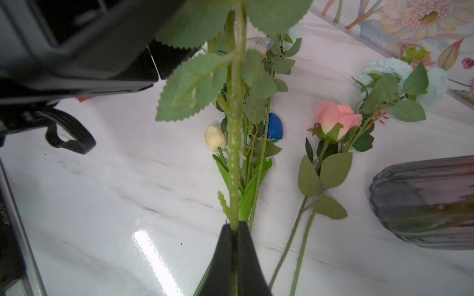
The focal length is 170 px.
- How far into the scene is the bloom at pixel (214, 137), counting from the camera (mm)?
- 271 millimeters
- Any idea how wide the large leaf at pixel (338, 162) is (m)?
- 0.042 meters
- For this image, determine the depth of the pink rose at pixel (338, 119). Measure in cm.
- 24.4 centimeters
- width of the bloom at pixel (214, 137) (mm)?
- 31 millimeters
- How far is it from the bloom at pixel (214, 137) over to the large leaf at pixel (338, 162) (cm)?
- 19.2 centimeters
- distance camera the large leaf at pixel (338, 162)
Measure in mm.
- 247 millimeters
